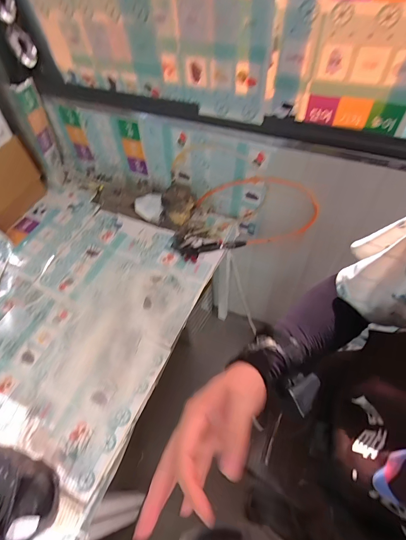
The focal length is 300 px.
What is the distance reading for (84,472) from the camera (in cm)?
69.2

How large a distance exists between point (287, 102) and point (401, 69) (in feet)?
0.819

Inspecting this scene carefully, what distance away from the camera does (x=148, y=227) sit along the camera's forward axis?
1.147 meters

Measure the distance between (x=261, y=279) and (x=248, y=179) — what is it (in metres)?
0.673

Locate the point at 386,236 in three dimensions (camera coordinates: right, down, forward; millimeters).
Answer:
(226, -41, 379)

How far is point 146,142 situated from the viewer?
106.2 centimetres

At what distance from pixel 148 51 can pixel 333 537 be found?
1094 mm

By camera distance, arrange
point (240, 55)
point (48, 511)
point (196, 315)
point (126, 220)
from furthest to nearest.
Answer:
point (196, 315) > point (126, 220) > point (240, 55) > point (48, 511)

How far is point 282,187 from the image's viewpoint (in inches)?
40.04

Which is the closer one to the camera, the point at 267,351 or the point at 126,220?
the point at 267,351

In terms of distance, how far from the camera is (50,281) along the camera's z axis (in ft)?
3.362

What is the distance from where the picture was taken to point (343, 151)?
84.3cm

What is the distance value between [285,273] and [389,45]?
99.3cm

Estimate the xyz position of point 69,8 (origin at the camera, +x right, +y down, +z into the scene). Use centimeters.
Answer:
(-35.2, -68.8, 80.5)

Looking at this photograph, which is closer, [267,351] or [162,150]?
[267,351]

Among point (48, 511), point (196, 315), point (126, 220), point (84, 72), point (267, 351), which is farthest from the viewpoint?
point (196, 315)

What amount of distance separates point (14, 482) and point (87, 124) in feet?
3.596

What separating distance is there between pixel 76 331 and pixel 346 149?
0.923 meters

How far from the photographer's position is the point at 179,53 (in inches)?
31.98

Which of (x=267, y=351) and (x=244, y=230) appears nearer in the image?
(x=267, y=351)

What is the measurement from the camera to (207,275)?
3.267 feet

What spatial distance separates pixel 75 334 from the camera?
889 millimetres

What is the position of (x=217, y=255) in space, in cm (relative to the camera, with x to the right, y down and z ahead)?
(5.1, -5.0, 106.3)
